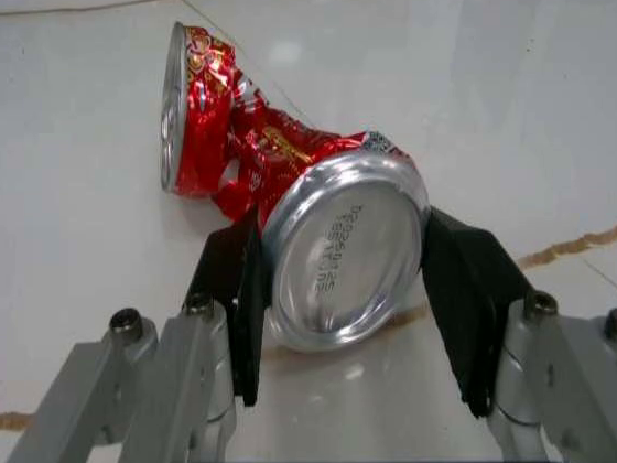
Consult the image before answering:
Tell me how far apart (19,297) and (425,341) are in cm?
16.5

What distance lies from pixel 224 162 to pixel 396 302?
0.277ft

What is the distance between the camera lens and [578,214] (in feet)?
0.51

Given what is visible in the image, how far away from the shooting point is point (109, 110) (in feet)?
0.71

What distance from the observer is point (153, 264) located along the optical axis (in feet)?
0.50

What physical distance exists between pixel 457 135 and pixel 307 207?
0.11m

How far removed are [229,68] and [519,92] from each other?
0.16 m

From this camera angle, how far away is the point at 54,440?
0.06 metres

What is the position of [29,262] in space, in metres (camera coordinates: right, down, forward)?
(-0.125, 0.011, 0.156)

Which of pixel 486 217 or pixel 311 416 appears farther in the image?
pixel 486 217

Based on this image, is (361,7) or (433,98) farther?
(361,7)

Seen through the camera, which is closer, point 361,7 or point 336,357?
point 336,357

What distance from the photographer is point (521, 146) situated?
0.18m

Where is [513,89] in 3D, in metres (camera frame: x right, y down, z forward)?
(0.120, -0.062, 0.207)

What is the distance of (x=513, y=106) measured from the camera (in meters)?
0.20

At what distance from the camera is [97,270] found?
5.98 inches

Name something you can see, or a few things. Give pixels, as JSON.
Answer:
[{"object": "crushed red can", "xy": [284, 179]}]

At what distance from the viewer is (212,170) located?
0.504 ft
